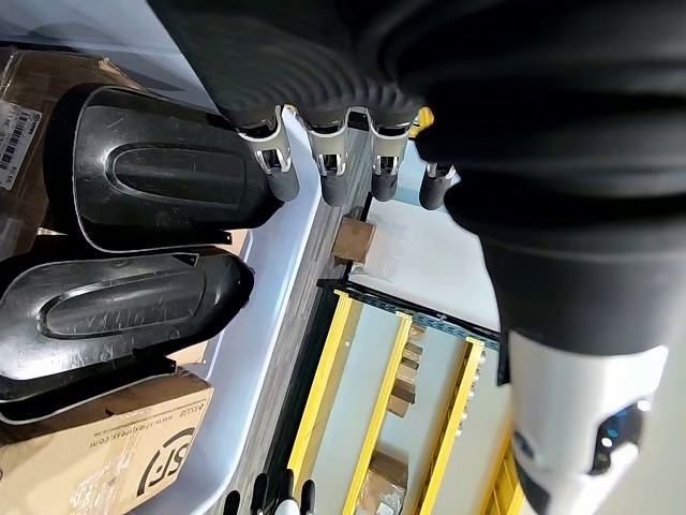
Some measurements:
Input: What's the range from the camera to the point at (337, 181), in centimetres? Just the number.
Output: 16.8
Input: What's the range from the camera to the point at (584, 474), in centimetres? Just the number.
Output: 6.6
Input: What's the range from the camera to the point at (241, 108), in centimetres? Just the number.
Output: 9.9
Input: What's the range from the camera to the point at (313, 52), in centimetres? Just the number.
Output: 7.0
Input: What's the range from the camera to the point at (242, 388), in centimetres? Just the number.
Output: 46.2
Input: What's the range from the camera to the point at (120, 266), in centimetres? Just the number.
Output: 32.2
